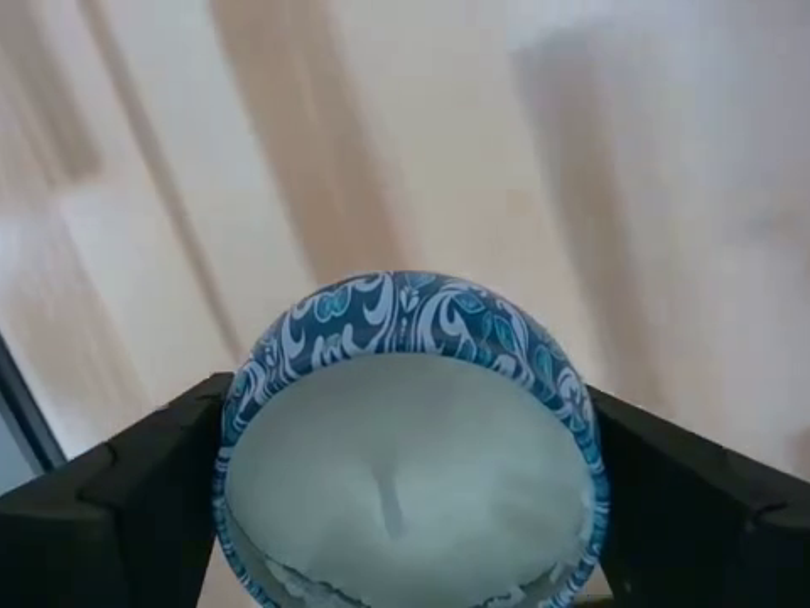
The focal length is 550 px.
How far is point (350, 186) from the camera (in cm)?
19.2
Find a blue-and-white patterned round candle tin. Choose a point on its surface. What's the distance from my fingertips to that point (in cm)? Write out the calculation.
Where the fingertips would meet: at (399, 398), depth ≈ 10.9 cm
Blue-and-white patterned round candle tin: at (405, 445), depth ≈ 8.6 cm
Forward = object depth − fingertip depth = 8.6 − 10.9 = -2.3 cm
Right of the fingertips ≈ -0.1 cm
Down from the fingertips ≈ 0.3 cm
Straight-line distance = √(forward² + right² + down²) = √((-2.3)² + (-0.1)² + 0.3²) = 2.3 cm
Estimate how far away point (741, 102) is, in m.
0.166
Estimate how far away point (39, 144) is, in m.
0.205
